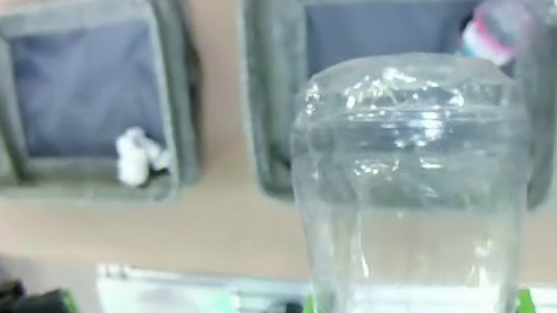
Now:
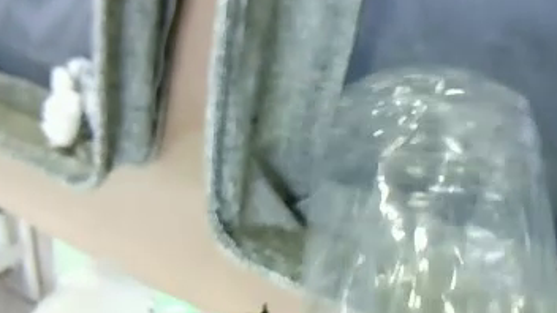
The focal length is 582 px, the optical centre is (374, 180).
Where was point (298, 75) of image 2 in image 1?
[281, 99]
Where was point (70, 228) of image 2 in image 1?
[140, 253]
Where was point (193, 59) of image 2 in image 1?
[212, 108]
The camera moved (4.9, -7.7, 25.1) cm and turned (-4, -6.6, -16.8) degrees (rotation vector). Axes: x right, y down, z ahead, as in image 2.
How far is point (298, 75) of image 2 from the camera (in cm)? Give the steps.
Same point in image 1: (281, 99)
Lens distortion: small
With the camera's turn undone = (281, 99) rotated by (4, 6.6, 16.8) degrees = (380, 45)
Parallax in x = 380 − 298 = 82 px
Pixels from centre = 380 − 374 = 6 px
Depth = (focal length × move right − pixels from centre × move ahead) ÷ parallax = (582 × 4.9 − 6 × 25.1) ÷ 82 = (2851.8 − 150.6) ÷ 82 = 2701.2 ÷ 82 = 32.9 cm
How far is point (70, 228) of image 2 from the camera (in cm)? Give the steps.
Same point in image 1: (140, 253)
Lens distortion: too large to triangulate
Depth by eye ≈ 47.0 cm
